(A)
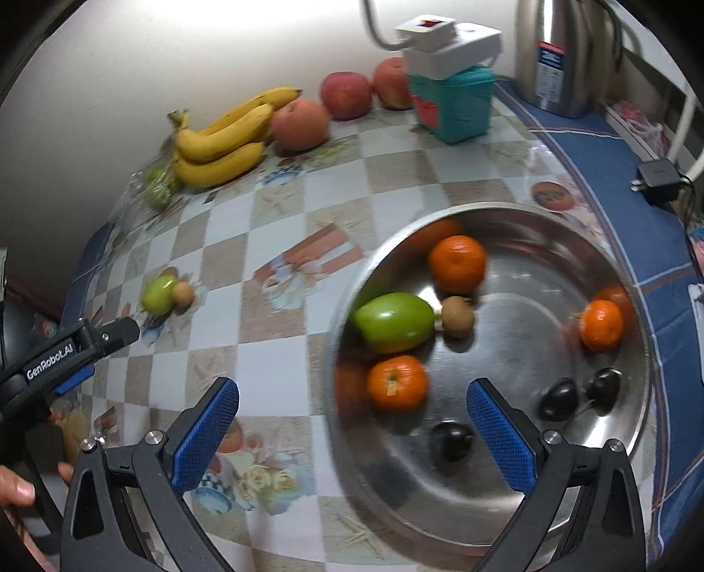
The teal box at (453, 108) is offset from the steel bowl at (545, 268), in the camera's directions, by 51 mm to the left, 170 mm up and 35 mm forward.
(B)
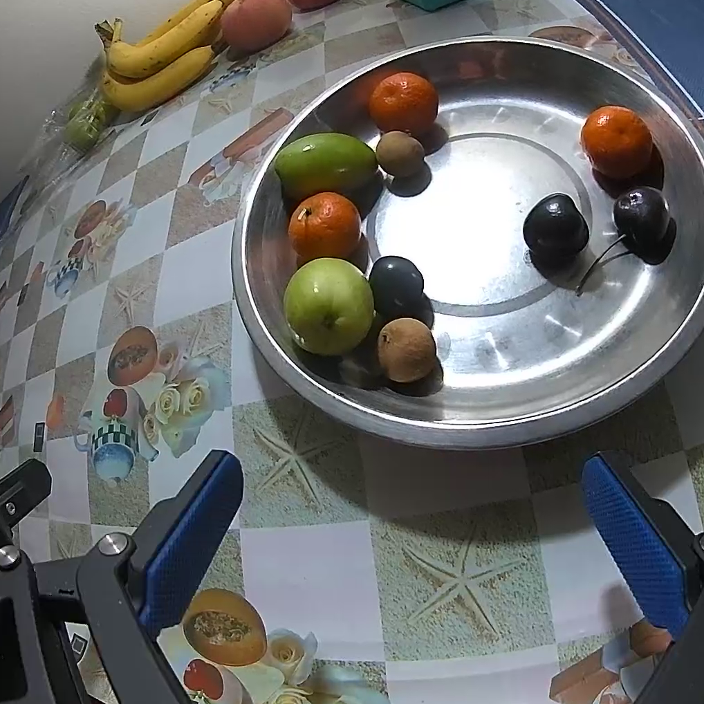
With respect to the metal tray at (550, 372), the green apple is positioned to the left in the frame.
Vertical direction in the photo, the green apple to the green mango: up.
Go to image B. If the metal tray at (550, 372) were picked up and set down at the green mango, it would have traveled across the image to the left.
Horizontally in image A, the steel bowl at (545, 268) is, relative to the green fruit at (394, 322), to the right.
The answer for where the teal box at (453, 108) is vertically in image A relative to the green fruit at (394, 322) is up.
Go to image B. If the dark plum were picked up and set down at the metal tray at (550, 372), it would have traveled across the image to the right.
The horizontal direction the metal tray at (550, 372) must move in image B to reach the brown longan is left.
